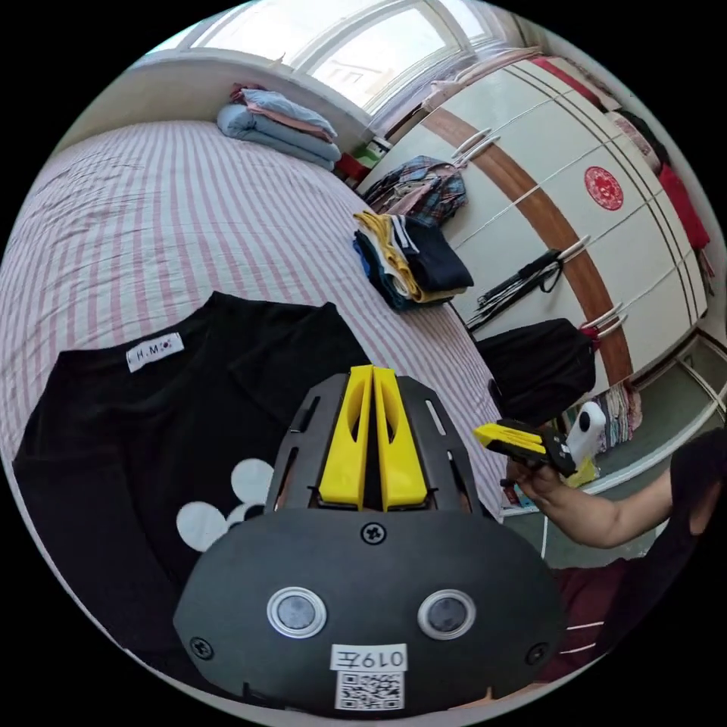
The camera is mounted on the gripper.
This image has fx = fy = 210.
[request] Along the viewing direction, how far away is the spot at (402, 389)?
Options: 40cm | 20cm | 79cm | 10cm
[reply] 10cm
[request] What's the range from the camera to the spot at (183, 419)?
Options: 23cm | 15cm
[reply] 15cm
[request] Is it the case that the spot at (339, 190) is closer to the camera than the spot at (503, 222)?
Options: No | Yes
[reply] Yes
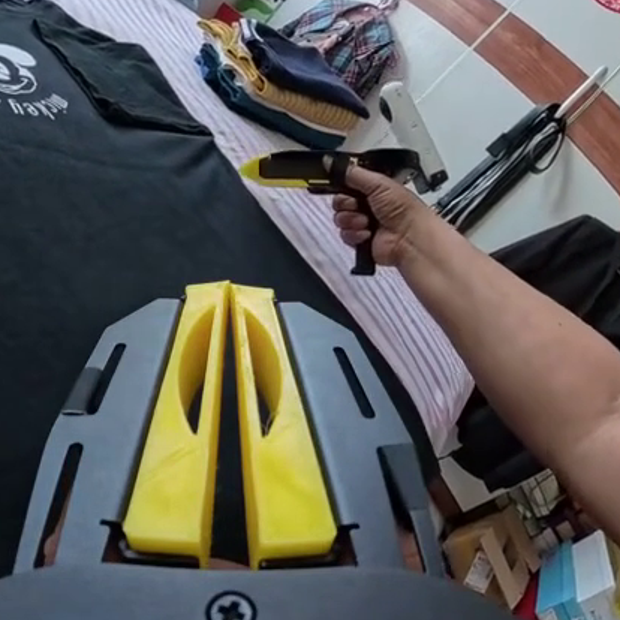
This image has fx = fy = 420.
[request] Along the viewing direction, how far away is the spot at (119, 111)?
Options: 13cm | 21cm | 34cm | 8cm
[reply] 34cm
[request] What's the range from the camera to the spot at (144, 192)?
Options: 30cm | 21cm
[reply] 30cm
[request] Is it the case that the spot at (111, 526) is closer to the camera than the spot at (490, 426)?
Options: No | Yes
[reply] Yes
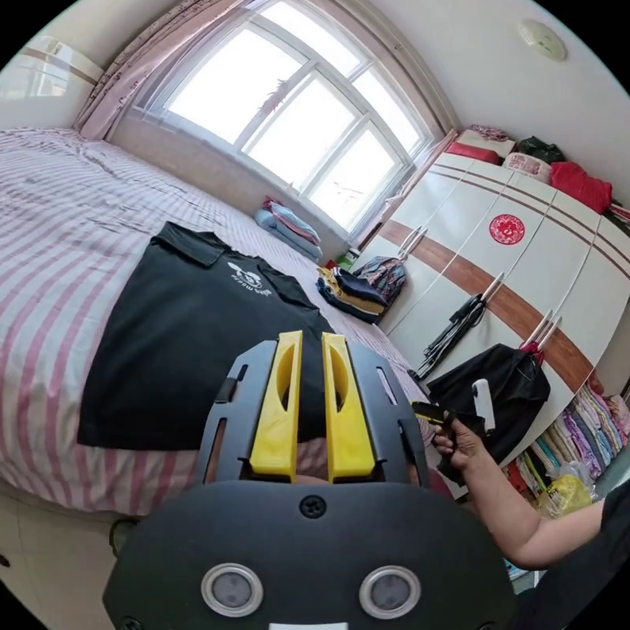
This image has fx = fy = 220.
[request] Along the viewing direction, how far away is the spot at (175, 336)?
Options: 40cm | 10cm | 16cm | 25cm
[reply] 25cm
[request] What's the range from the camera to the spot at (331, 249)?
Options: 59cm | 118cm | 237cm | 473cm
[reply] 237cm
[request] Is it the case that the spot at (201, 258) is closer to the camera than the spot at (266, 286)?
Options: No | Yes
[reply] Yes
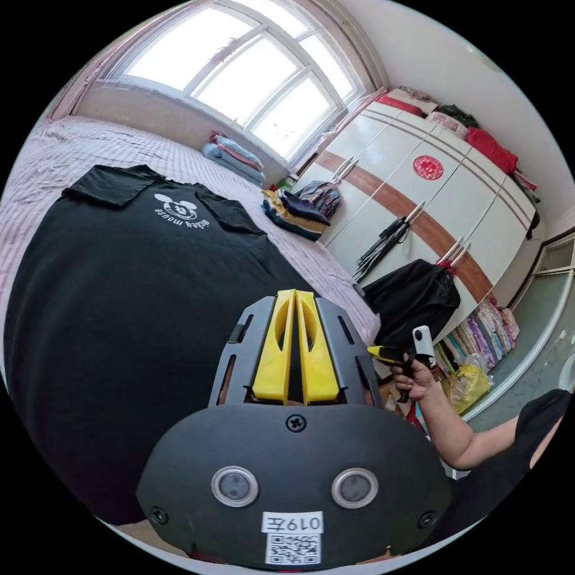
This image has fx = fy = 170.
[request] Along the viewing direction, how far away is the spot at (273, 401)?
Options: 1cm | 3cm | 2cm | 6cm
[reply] 6cm
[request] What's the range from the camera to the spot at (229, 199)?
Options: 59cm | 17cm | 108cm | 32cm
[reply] 59cm
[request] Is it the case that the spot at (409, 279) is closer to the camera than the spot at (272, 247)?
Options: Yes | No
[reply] No
